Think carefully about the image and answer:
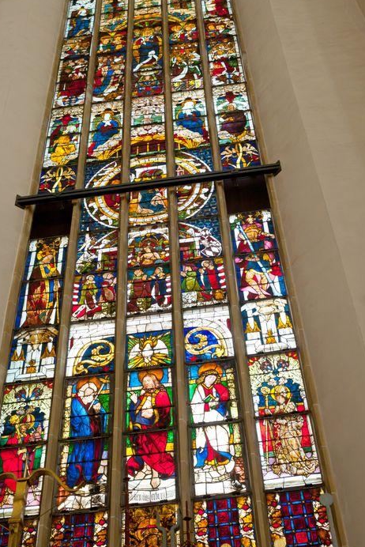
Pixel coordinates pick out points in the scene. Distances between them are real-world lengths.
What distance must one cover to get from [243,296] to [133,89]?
3.57 metres

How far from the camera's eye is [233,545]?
5152 millimetres

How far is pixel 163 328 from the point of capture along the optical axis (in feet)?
21.3

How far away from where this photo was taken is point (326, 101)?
754 cm

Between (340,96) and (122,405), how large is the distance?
382 centimetres

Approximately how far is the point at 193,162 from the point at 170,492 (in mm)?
3711

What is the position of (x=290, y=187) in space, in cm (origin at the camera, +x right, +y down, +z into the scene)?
(102, -81, 717)

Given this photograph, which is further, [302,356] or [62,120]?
[62,120]

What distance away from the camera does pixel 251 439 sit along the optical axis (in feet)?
18.5

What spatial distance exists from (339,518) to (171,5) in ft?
24.3

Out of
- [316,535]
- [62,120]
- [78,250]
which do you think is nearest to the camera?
[316,535]

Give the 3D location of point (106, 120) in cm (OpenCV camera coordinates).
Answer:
(-88, -176, 868)

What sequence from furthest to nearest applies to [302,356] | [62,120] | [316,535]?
[62,120] > [302,356] > [316,535]

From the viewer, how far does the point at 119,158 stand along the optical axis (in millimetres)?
8159

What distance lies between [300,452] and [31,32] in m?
6.24

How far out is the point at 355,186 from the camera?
21.9 feet

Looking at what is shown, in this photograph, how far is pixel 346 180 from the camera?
6.74 metres

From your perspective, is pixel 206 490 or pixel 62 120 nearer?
pixel 206 490

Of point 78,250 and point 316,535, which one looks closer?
point 316,535

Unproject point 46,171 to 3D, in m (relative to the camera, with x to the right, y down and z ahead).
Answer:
(-1.47, -1.09, 8.14)

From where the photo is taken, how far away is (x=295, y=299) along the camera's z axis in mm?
6470

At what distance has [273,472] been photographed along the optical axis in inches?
217

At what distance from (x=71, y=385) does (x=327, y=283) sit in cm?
223
